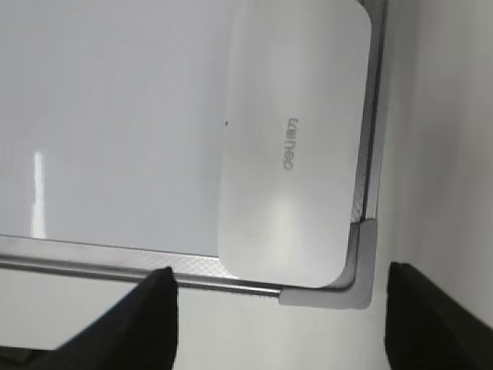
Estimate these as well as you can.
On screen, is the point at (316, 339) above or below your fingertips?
Below
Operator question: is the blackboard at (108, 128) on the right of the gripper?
No
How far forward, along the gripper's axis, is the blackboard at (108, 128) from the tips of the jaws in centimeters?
About 13.9 centimetres
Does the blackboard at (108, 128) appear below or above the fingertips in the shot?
Above
